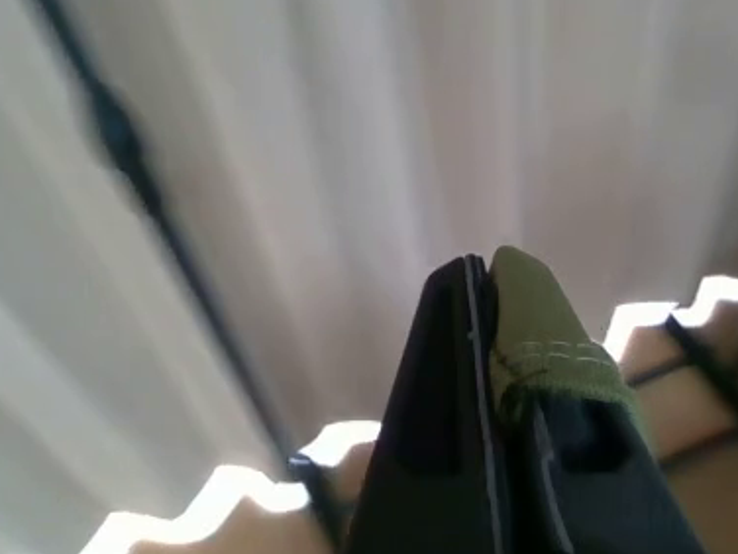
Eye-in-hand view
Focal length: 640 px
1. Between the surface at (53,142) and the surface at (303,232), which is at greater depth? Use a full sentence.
Between the surface at (53,142) and the surface at (303,232), the object deeper in the scene is the surface at (303,232).
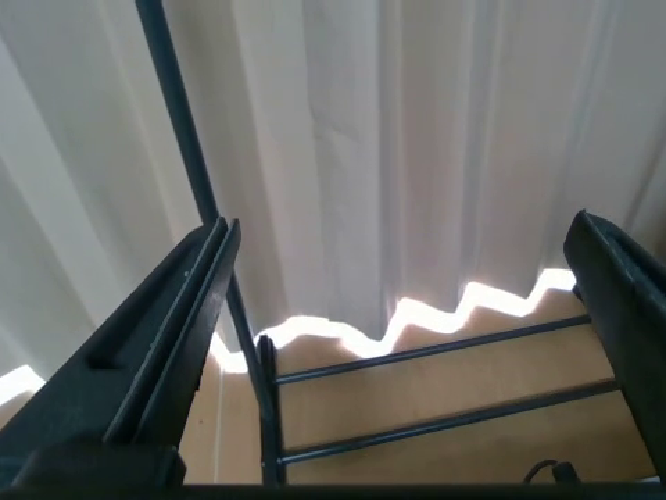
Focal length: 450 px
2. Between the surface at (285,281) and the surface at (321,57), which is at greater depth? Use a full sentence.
Between the surface at (285,281) and the surface at (321,57), the object deeper in the scene is the surface at (285,281).
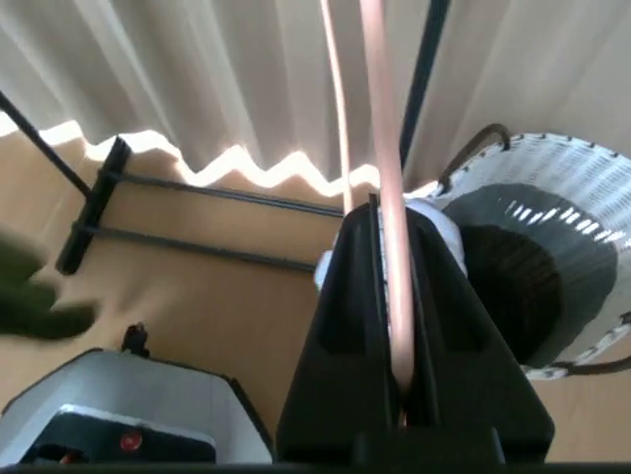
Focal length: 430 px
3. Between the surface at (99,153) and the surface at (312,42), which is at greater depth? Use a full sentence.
Between the surface at (99,153) and the surface at (312,42), the object deeper in the scene is the surface at (99,153).
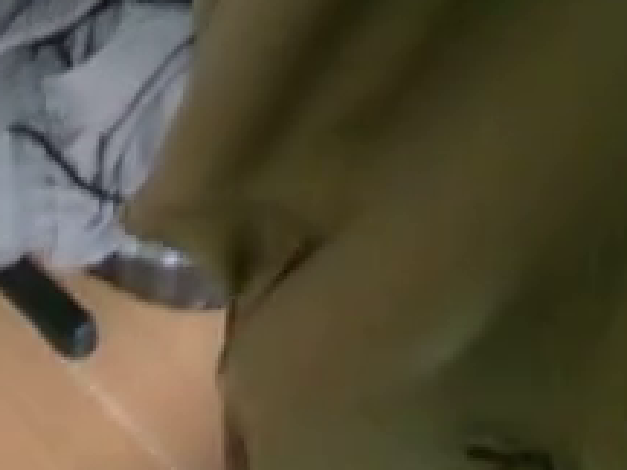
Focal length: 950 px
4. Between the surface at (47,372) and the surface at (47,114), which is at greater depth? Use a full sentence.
Between the surface at (47,372) and the surface at (47,114), the object deeper in the scene is the surface at (47,372).
